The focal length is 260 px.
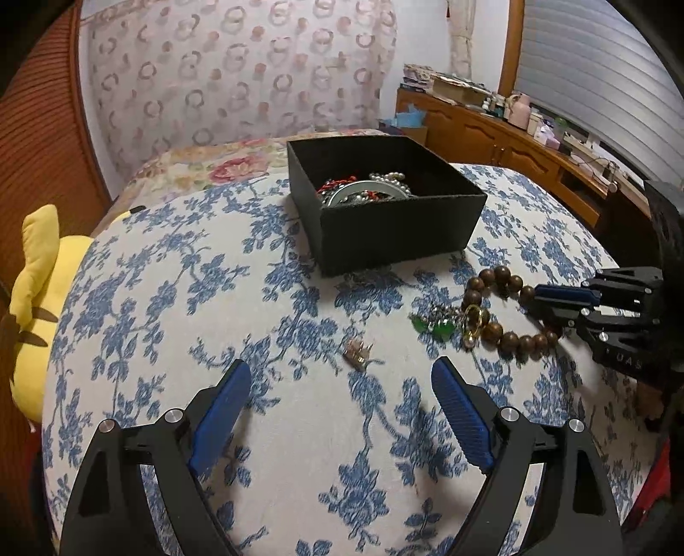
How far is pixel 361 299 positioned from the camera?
170mm

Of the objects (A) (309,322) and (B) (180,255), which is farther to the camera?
(B) (180,255)

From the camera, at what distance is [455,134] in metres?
1.391

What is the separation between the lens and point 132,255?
19.1 cm

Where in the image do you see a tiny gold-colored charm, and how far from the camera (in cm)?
(358,351), 14.4 cm

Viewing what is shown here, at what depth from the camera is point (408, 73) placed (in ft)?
5.195

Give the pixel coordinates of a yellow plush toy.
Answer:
[36,299]

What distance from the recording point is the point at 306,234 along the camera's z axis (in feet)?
0.670

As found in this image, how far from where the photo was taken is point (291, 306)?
6.45 inches

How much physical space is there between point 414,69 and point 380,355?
2371 millimetres

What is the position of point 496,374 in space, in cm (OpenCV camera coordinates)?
(9.6, 5.2, 13.7)

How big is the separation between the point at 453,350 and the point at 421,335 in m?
0.022

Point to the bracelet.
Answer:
(505, 309)

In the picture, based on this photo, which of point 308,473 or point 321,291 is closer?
point 308,473

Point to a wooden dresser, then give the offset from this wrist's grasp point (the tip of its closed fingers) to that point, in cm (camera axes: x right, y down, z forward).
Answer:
(505,141), offset (90.9, -86.4, 94.8)

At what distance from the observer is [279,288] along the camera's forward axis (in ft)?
0.564

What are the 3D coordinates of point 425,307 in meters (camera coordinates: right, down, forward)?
(0.055, 0.011, 0.168)

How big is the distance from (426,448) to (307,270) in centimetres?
13.6

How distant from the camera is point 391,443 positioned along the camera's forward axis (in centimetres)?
11.3

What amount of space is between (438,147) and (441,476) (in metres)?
1.958

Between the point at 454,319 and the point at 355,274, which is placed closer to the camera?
the point at 454,319

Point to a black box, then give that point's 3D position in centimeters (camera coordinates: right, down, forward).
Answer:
(384, 200), at (2.5, -5.2, 14.3)
